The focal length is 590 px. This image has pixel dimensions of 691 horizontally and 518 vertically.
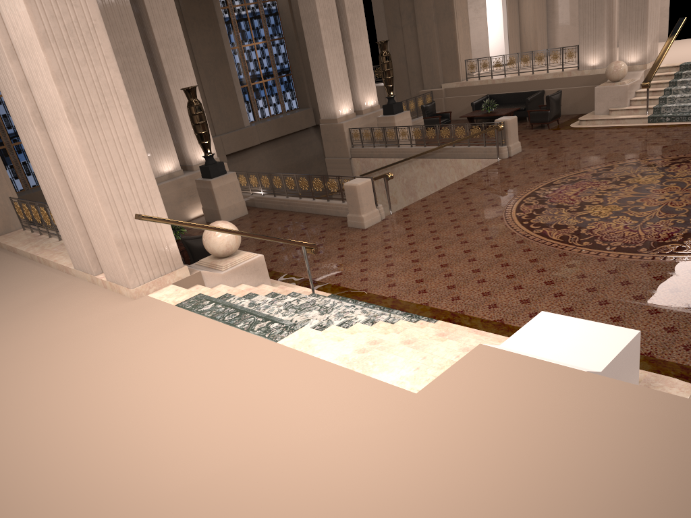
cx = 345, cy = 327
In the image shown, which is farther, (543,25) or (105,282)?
(543,25)

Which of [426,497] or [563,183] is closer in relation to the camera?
[426,497]

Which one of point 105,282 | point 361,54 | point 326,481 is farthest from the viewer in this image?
point 361,54

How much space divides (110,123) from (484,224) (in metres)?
5.95

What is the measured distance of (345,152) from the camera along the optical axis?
55.4ft

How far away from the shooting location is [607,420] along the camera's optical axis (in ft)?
11.3

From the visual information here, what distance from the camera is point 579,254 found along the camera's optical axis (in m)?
7.99

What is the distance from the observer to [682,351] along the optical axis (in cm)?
558

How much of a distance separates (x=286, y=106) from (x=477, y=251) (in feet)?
58.5

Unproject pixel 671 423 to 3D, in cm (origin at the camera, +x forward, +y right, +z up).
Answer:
(333, 183, -54)

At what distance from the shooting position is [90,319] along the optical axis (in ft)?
21.3

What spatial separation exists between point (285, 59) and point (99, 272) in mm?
19019

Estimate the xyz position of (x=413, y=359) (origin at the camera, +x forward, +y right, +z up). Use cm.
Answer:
(475, 55, -26)

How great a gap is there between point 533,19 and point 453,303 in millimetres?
18226

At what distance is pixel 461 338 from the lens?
5.66 metres

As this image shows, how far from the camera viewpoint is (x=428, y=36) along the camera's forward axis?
18858 millimetres

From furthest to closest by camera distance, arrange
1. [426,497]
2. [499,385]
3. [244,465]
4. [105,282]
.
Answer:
[105,282] > [499,385] > [244,465] > [426,497]

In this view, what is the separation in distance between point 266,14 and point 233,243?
1854 centimetres

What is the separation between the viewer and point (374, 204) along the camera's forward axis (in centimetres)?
1080

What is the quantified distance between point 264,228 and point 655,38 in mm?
11132

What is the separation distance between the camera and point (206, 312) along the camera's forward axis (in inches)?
238

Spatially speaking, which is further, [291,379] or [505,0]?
[505,0]

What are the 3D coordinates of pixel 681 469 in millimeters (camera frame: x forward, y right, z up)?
(3015, 1706, -723)
